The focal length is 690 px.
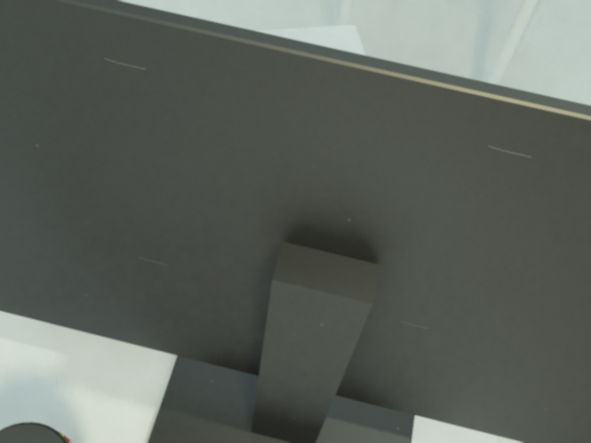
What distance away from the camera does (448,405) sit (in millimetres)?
522

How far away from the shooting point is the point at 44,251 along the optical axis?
18.18 inches

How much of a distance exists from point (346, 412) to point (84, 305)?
24.7 cm

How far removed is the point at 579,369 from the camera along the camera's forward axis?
43.2cm

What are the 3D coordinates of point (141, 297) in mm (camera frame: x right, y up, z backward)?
(-108, -54, -487)

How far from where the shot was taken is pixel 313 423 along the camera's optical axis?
54.0 cm

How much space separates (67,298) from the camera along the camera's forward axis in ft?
1.694

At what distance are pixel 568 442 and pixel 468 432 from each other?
110 millimetres

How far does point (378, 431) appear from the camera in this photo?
1.986 feet

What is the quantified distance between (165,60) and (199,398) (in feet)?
1.266

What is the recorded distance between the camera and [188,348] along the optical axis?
1.781 feet

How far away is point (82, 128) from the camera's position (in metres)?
0.344

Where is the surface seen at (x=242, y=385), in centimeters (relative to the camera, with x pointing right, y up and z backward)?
(-4.7, -14.6, -61.7)

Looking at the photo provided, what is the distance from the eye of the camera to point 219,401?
60.6 cm

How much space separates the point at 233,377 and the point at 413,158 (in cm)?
36.9

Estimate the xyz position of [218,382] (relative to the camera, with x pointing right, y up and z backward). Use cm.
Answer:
(-6.9, -14.3, -61.6)
